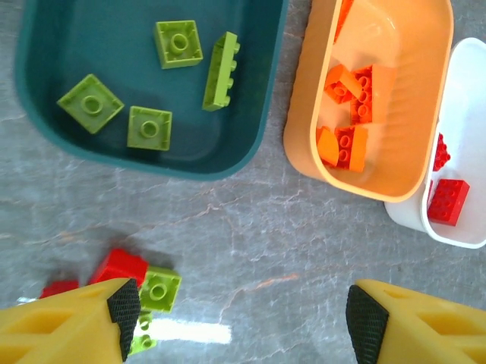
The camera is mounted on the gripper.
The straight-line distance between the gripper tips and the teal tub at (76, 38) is 23.7 centimetres.
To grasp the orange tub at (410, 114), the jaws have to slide right.
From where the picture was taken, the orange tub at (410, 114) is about 34.7 centimetres away.
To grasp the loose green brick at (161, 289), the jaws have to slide left.
